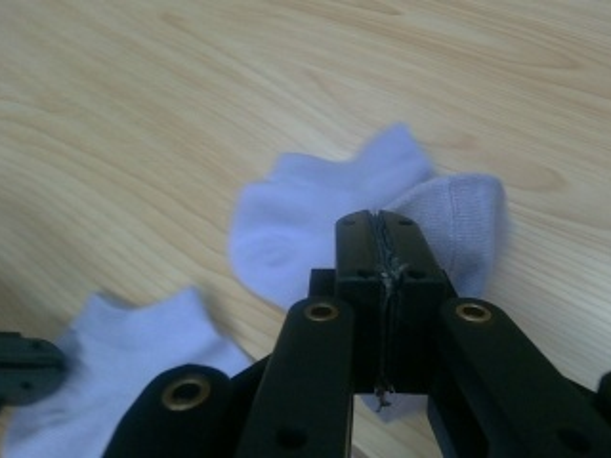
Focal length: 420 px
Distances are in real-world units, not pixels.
What's the length of the vector from pixel <230, 353> to pixel <83, 407>?
Answer: Around 6.8 cm
Tell me the distance from the viewpoint to pixel <83, 407>.
Answer: Around 18.0 cm
How far from the camera would you say pixel <230, 353> is?
Answer: Around 17.3 cm
Can you tell how far pixel <33, 300> is from the camera?
Answer: Around 21.3 cm
Which is the far one, pixel <577, 262> or pixel <249, 144>?
Answer: Pixel <249, 144>
Tell me the distance between pixel <249, 144> and pixel <577, 262>.
Answer: Around 16.1 cm
distance camera pixel <159, 83>
Answer: Around 25.2 cm
